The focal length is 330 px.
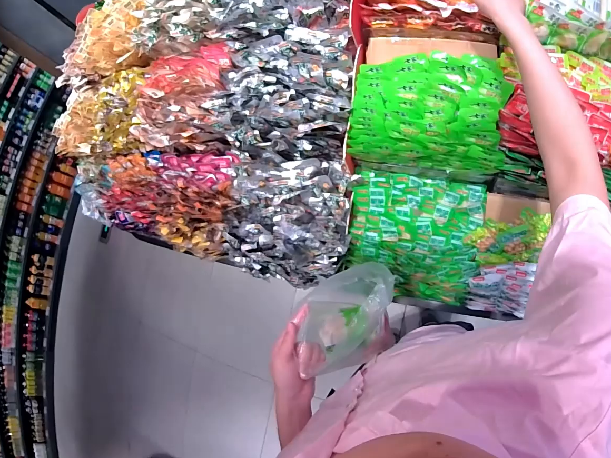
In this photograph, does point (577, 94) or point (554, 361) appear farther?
point (577, 94)

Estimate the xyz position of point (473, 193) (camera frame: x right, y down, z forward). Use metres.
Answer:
(0.356, -0.075, 0.621)

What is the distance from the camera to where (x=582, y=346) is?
0.489ft

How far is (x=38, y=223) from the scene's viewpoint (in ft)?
11.916

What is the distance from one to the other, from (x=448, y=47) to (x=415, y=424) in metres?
0.647

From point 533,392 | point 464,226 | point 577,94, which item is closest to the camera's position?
point 533,392

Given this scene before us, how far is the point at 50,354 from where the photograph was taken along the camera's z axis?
12.452ft

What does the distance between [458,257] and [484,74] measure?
384 millimetres

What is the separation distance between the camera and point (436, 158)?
55.9cm

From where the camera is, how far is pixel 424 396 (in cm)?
22.2

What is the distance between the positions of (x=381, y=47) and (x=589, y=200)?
517 mm

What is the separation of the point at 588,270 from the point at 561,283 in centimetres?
3.5

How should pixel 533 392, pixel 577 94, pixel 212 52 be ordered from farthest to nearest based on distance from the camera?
1. pixel 212 52
2. pixel 577 94
3. pixel 533 392

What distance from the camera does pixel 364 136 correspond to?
23.07 inches

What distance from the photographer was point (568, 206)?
0.257 meters

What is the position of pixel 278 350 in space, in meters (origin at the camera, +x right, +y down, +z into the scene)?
(-0.044, 0.188, 0.474)

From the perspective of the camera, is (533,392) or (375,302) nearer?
(533,392)

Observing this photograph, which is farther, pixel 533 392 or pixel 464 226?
pixel 464 226

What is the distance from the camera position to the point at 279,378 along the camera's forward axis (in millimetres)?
453

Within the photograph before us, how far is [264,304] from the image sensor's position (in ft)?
6.138

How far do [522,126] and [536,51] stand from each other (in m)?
0.190

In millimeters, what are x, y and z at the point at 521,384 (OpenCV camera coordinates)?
(147, 108, 168)

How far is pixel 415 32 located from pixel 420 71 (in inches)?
4.49
